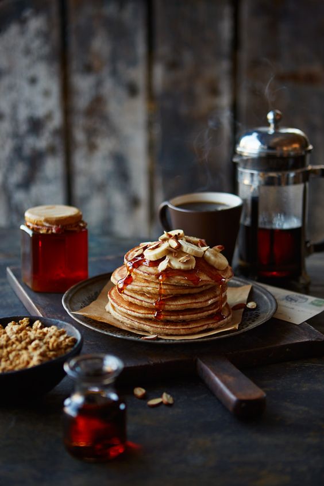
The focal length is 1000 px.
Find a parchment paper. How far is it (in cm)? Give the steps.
Position in the image: (110, 319)
Endpoints: (73, 312), (242, 312)
Size in the image = 242 - 73 = 169 px
Real size: about 19.0 cm
Distance from the camera = focal length * real size / size in the image = 1000 * 19.0 / 169 = 112.4 cm
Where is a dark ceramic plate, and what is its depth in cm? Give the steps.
Position in the image: (98, 284)
Endpoints: (64, 306), (274, 313)
Size in the image = sqrt((274 - 64)^2 + (313 - 306)^2) = 210 px
Real size: about 24.1 cm
Distance from the camera = focal length * real size / size in the image = 1000 * 24.1 / 210 = 114.8 cm
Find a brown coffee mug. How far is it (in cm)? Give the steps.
Position in the image: (205, 218)
Endpoints: (159, 206), (239, 226)
Size in the image = sqrt((239 - 159)^2 + (226 - 206)^2) = 82 px
Real size: about 10.2 cm
Distance from the camera = focal length * real size / size in the image = 1000 * 10.2 / 82 = 124.4 cm
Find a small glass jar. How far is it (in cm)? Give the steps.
Position in the image: (94, 409)
Endpoints: (93, 355), (95, 461)
Size in the image = sqrt((95 - 93)^2 + (461 - 355)^2) = 106 px
Real size: about 9.2 cm
Distance from the camera = focal length * real size / size in the image = 1000 * 9.2 / 106 = 86.8 cm
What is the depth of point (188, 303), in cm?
105.8
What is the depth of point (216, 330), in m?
1.064
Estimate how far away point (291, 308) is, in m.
1.149
